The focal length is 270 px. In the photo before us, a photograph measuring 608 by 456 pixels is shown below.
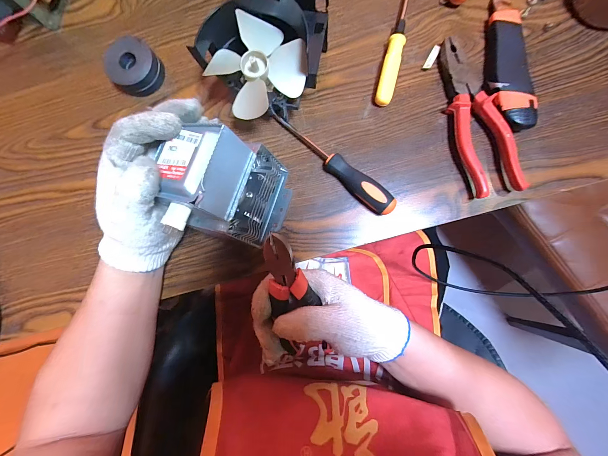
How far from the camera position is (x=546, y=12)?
323 mm

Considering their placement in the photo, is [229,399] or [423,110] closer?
[229,399]

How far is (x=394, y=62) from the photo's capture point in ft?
1.033

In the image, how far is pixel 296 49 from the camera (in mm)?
270

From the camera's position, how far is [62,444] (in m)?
0.263

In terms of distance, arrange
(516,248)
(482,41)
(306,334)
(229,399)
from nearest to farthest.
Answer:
(306,334)
(229,399)
(482,41)
(516,248)

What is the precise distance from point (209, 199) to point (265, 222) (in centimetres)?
8.0

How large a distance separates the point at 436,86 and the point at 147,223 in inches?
14.12

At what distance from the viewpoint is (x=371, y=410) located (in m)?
0.250

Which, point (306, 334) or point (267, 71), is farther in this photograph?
point (267, 71)

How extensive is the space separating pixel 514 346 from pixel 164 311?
1245 mm

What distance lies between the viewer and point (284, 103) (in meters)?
0.299

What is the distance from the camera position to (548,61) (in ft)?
1.066

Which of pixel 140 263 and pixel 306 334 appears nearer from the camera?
pixel 306 334

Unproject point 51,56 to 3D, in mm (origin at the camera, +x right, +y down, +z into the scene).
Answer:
(-338, -230, 358)

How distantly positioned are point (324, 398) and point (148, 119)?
293 millimetres

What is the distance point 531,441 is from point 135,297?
42.9 cm

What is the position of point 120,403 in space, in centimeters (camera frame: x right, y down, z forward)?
(-20.4, 19.5, 29.6)

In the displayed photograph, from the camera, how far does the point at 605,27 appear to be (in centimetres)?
32.3

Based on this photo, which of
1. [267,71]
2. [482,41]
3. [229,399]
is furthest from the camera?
[482,41]

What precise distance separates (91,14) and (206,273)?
376 mm

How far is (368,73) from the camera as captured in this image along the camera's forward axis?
0.334 m

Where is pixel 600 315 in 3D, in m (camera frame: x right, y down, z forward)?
(0.623, 0.183, 0.560)
